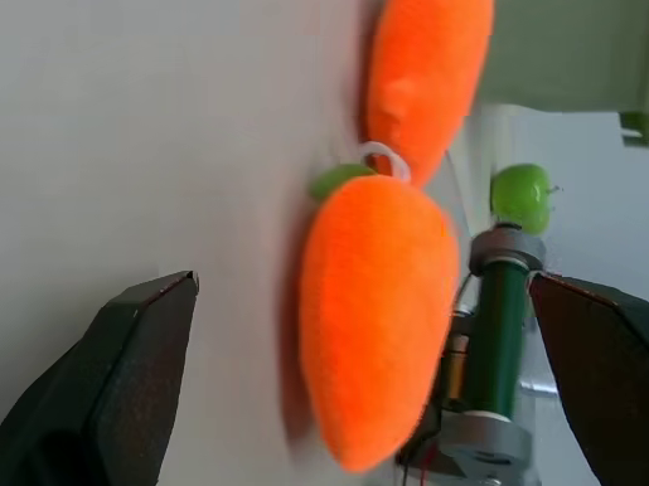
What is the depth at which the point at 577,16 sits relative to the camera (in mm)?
348

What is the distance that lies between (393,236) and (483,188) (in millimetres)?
398

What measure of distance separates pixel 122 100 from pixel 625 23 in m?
0.359

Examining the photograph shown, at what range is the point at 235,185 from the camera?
0.453 ft

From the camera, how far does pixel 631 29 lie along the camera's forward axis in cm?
33.8

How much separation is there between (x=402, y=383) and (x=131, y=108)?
108 mm

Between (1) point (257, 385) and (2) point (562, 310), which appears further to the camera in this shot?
(1) point (257, 385)

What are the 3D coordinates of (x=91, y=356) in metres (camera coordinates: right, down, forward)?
(-0.031, 0.015, 0.065)

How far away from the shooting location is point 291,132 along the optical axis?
16.7 cm

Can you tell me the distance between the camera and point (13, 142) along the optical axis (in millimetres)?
85

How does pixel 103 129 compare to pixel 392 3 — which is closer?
pixel 103 129

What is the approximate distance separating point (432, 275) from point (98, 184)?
102 mm

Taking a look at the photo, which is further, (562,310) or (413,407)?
(413,407)

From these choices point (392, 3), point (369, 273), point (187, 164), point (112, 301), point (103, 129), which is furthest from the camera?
point (392, 3)

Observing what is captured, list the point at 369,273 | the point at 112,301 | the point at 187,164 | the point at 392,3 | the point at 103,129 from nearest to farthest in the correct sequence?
the point at 112,301 < the point at 103,129 < the point at 187,164 < the point at 369,273 < the point at 392,3

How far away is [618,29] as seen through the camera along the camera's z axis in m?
0.342

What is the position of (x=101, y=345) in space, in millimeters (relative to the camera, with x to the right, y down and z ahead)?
(-31, 14, 67)

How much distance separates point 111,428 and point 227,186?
8.3cm

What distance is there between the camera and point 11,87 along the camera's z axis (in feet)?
0.277

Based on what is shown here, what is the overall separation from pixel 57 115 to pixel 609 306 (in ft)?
0.330

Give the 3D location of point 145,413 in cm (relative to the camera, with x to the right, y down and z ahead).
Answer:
(-2.6, 2.5, 7.2)

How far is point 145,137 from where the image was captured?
0.110 meters

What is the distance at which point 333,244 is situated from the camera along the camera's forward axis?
15.0cm
